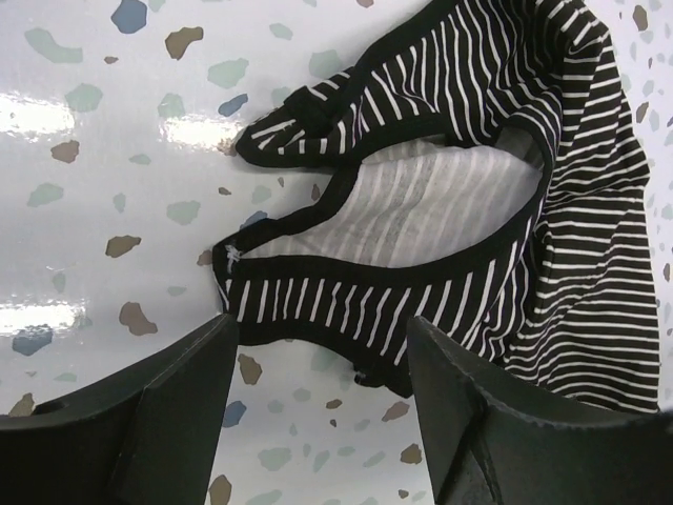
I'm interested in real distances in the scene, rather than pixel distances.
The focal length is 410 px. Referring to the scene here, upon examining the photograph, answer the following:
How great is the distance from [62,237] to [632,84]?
1.324 ft

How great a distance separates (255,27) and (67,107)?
0.298 ft

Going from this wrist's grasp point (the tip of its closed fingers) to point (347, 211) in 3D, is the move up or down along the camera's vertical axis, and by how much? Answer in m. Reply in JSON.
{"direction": "up", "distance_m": 0.046}

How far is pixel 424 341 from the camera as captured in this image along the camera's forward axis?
4.72 inches

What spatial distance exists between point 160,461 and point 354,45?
0.689 feet

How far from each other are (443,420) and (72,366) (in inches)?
6.67

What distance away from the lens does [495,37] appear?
0.246 m

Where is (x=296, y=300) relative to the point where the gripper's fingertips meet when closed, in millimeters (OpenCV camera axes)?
(-17, -1, 71)

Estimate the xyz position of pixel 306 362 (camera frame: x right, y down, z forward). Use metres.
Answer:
(-0.021, 0.061, 0.234)

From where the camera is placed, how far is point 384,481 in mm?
272

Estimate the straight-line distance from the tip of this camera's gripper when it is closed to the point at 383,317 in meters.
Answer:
0.072

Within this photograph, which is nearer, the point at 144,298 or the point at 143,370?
the point at 143,370

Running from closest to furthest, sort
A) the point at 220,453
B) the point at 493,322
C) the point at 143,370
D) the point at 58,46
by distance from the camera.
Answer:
the point at 143,370 < the point at 58,46 < the point at 220,453 < the point at 493,322

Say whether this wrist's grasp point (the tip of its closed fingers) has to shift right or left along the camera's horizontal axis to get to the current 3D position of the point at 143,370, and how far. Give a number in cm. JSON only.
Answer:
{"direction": "left", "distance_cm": 3.7}

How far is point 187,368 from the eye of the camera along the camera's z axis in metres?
0.099

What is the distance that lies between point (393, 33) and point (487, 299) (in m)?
0.147

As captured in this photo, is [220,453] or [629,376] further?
[629,376]

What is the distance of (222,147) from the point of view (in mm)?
197

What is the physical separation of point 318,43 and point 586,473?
0.215 metres

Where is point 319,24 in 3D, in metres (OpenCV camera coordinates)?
(-0.012, -0.119, 0.209)

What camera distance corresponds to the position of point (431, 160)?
20.5 cm

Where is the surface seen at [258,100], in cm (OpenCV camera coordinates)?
(-4.2, -7.7, 20.1)

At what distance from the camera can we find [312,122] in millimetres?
184

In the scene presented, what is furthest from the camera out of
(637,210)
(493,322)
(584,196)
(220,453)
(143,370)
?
(637,210)

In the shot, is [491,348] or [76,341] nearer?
[76,341]

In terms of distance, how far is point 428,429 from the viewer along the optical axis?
4.53 inches

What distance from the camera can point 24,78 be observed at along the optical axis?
161 millimetres
